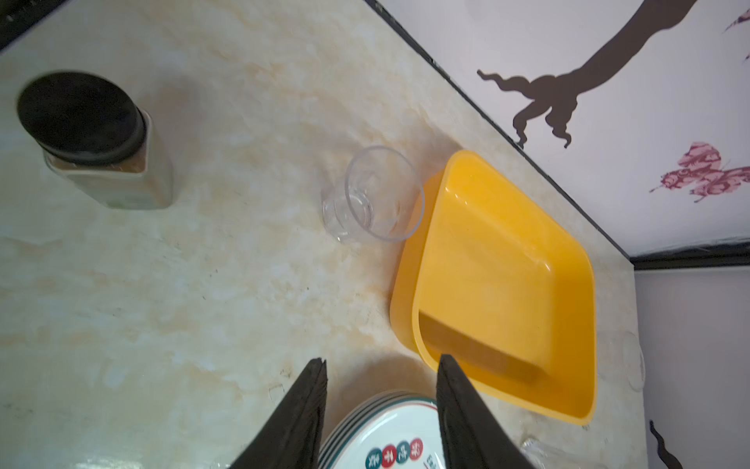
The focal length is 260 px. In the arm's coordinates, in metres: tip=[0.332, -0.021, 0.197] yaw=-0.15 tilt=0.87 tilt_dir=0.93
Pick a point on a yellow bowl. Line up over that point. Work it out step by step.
Yellow bowl: pixel (493, 298)
Going straight down, the gripper lands at: (279, 331)
Offset right in the picture ≈ 0.308 m
Offset up in the picture ≈ 0.029 m
Picture right, in the arm's axes = (cos(yaw), sin(yaw)) = (cos(-0.15), sin(-0.15)) = (0.989, -0.149)
Picture up, in the arm's axes = (-sin(yaw), cos(yaw)) = (0.149, 0.989)
Move = offset right × picture right + offset up × picture up = 0.308 × (0.989, -0.149) + 0.029 × (0.149, 0.989) = (0.309, -0.017) m
Target = tip + move = (0.332, -0.021) + (0.309, -0.017) = (0.641, -0.038) m
Length of the move = √(0.309² + (-0.017)²) = 0.309 m
Lined up before the move (within 0.02 m)? 0.309 ≥ 0.02, so no
